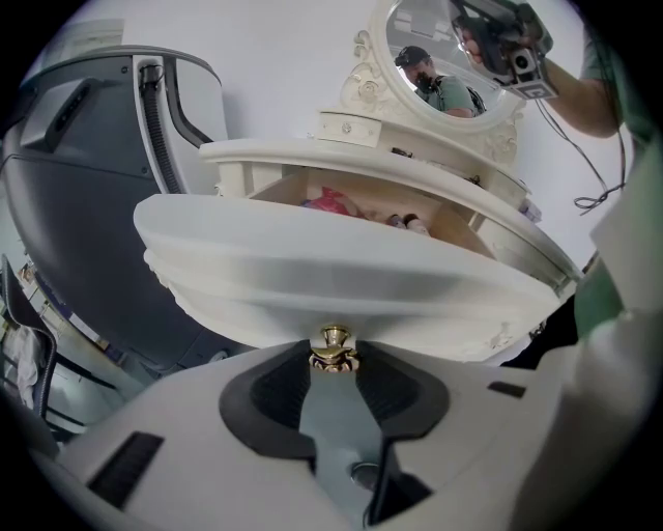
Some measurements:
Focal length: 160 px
In this picture, how far from the camera is the spot at pixel (392, 169)? Answer in centimeters. Just the number.
16.9

Which one's nearer, the spot at pixel (205, 170) or the spot at pixel (347, 356)?
spot at pixel (347, 356)

From where the camera stands, is the spot at pixel (268, 195) or the spot at pixel (293, 185) closer?
spot at pixel (268, 195)

Give the 3D distance separating the spot at pixel (392, 169) and the spot at pixel (326, 152). Answer in centimeters. Just the number.
8.3

I'm wondering how far the spot at pixel (347, 356) is from the spot at pixel (293, 185). Answer in centimeters. Just the number.
25.4

